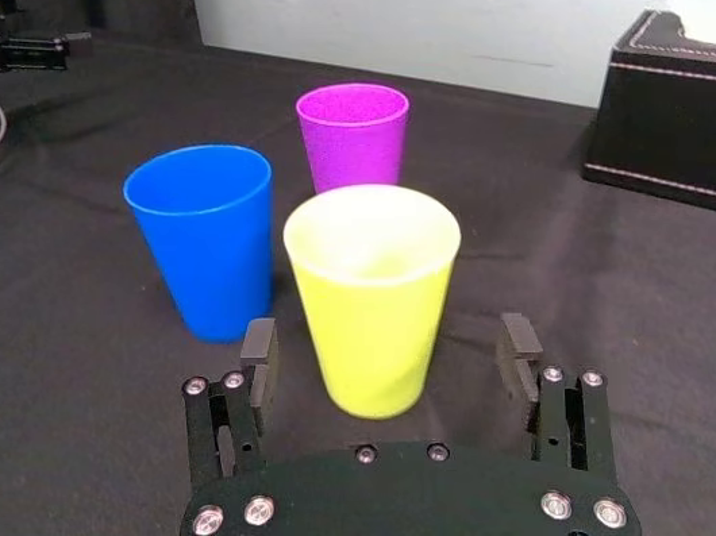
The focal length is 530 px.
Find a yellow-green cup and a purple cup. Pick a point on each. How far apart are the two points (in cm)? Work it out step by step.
Yellow-green cup: at (370, 249), depth ≈ 22.7 cm
Purple cup: at (343, 154), depth ≈ 28.6 cm
Gap across the image ≈ 4.9 cm
Depth gap = 28.6 - 22.7 = 5.9 cm
Total distance = sqrt(gap across the image^2 + depth gap^2) = sqrt(4.9^2 + 5.9^2) = 7.7 cm
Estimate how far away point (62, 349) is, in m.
0.26
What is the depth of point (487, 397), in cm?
22.8
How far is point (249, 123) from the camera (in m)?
0.49
